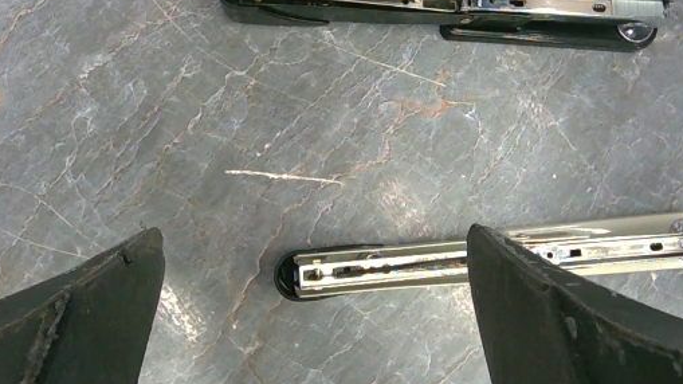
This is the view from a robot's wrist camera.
The distance from the fingertips to the long silver metal bar at column 659, row 242 is 27.1 centimetres.
